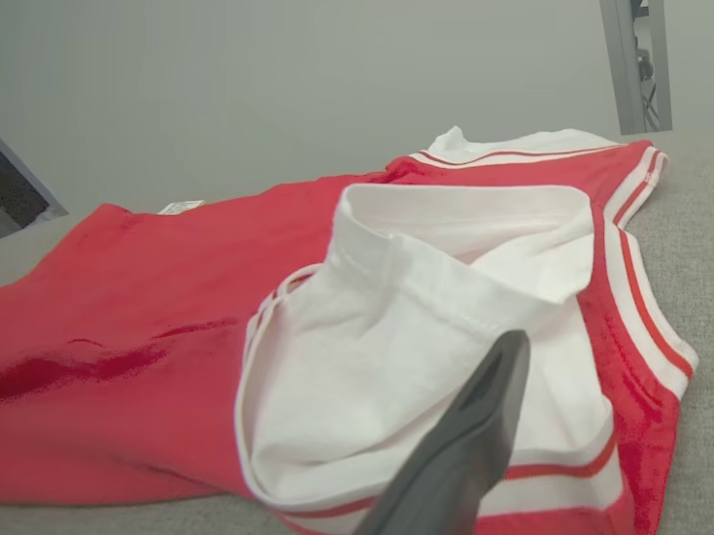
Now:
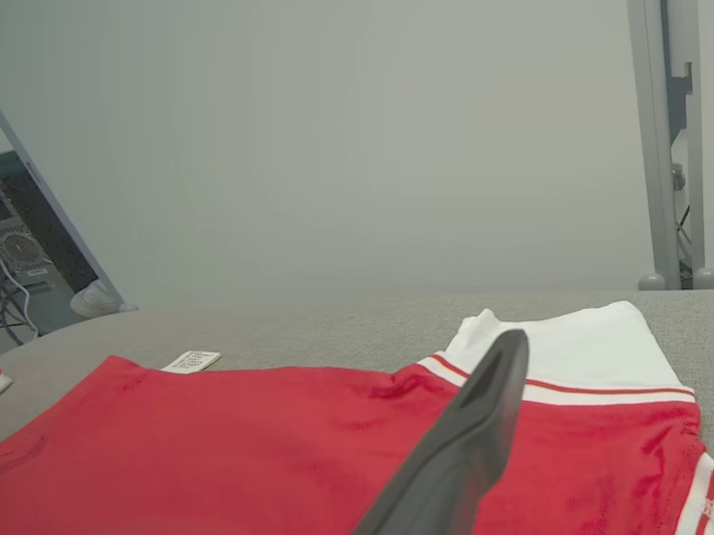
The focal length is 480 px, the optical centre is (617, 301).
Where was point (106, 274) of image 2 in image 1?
[57, 199]
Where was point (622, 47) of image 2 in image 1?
out of view
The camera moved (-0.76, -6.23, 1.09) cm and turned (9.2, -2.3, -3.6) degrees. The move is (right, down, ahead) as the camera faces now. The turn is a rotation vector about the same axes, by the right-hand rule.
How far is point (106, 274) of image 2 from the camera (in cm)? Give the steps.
Match in image 1: (57, 199)
Lens distortion: too large to triangulate
Depth ≈ 81.9 cm
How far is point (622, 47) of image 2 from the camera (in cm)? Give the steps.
Match in image 1: out of view, so can't triangulate
Depth ≈ 54.0 cm
